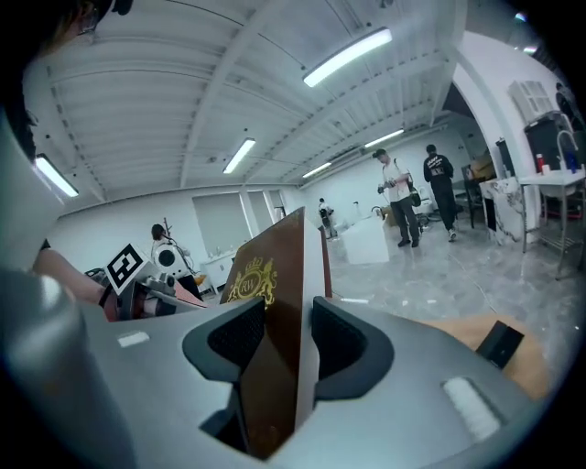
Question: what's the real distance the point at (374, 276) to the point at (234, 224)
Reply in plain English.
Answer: The distance of the point at (374, 276) from the point at (234, 224) is about 3.80 meters.

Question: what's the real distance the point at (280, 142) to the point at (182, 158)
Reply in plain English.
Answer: The distance of the point at (280, 142) from the point at (182, 158) is about 2.14 meters.

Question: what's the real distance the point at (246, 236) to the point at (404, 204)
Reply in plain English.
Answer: The distance of the point at (246, 236) from the point at (404, 204) is about 4.10 meters.

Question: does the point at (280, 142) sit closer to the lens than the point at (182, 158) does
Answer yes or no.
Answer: No

